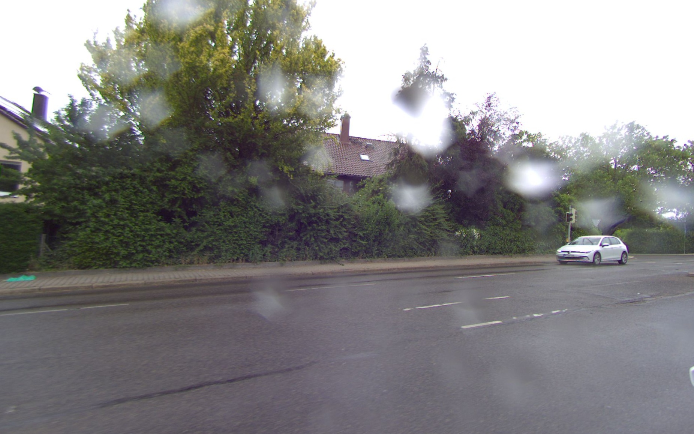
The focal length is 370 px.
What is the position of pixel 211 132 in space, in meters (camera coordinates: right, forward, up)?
(-4.83, 13.22, 2.88)

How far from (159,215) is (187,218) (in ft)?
3.26

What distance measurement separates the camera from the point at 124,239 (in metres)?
11.9

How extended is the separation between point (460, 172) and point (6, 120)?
69.7ft

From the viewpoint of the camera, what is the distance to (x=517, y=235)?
70.7 feet

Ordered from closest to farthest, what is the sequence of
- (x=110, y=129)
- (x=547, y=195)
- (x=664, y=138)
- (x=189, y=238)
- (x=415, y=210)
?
1. (x=110, y=129)
2. (x=189, y=238)
3. (x=415, y=210)
4. (x=547, y=195)
5. (x=664, y=138)

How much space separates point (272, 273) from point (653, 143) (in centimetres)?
4422

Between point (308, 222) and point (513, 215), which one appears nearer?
point (308, 222)

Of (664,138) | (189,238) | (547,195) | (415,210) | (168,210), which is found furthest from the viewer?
(664,138)

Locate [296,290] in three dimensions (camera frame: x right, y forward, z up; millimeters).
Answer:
(-2032, 14904, -2855)

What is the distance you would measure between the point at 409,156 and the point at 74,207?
1539cm

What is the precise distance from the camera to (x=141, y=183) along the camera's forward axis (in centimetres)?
1216

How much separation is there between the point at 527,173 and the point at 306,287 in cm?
1524

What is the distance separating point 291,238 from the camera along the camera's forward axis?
15205mm

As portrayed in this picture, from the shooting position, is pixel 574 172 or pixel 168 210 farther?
pixel 574 172

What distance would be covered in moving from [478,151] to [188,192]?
52.1 ft

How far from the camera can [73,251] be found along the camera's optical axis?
1137 centimetres

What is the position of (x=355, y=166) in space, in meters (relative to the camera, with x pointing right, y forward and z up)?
(0.68, 27.54, 3.61)

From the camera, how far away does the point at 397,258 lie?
1719cm

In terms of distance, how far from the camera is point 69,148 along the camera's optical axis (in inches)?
472

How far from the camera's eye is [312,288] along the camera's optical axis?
15118mm

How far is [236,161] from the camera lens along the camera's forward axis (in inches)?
546

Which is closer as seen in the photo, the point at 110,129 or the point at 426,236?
the point at 110,129
